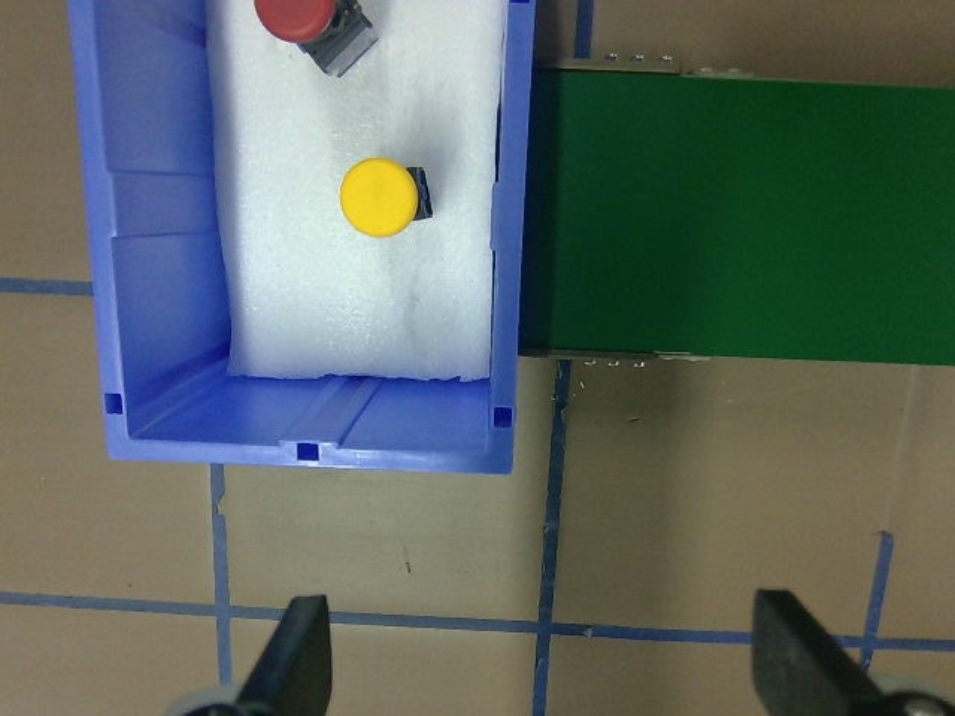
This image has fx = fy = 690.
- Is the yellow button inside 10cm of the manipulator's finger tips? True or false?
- False
